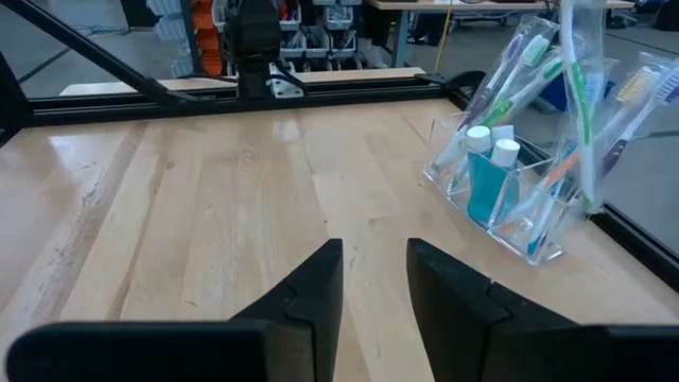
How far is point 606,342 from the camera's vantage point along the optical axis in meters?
0.035

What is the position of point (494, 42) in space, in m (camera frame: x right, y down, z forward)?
(1.710, -1.669, 3.790)

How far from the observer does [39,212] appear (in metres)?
0.375

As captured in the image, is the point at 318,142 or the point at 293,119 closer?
the point at 318,142

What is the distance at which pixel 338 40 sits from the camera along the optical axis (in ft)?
7.092

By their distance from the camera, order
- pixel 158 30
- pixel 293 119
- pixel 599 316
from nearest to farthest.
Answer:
pixel 599 316
pixel 293 119
pixel 158 30

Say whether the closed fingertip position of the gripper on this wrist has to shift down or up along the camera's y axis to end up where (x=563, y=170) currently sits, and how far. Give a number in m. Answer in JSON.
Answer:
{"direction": "up", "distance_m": 0.038}

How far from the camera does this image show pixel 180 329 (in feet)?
0.114

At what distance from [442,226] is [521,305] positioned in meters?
0.323

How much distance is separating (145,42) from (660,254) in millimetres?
4277

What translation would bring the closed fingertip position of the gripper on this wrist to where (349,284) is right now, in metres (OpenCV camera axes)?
(-0.003, 0.065, 0.202)

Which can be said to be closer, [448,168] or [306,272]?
[306,272]

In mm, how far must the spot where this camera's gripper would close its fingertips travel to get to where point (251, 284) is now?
228

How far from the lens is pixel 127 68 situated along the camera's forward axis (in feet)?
1.705

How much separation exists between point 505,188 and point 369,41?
7.174 feet

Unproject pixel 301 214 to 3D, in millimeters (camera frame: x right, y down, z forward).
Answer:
(-44, 25, 387)

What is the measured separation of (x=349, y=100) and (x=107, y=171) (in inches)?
15.54

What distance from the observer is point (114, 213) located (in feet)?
1.238

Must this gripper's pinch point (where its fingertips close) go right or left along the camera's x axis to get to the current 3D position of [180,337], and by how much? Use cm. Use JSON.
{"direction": "left", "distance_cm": 2.7}

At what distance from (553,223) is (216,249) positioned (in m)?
0.320

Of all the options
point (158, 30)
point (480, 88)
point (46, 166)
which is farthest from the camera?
point (158, 30)

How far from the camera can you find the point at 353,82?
667 millimetres

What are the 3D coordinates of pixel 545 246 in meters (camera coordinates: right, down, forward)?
(0.195, 0.051, 0.325)

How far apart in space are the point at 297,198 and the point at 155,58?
337.3 cm

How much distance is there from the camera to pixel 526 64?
1.158 feet

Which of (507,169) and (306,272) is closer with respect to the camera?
(306,272)

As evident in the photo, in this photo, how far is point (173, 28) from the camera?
2.370 metres
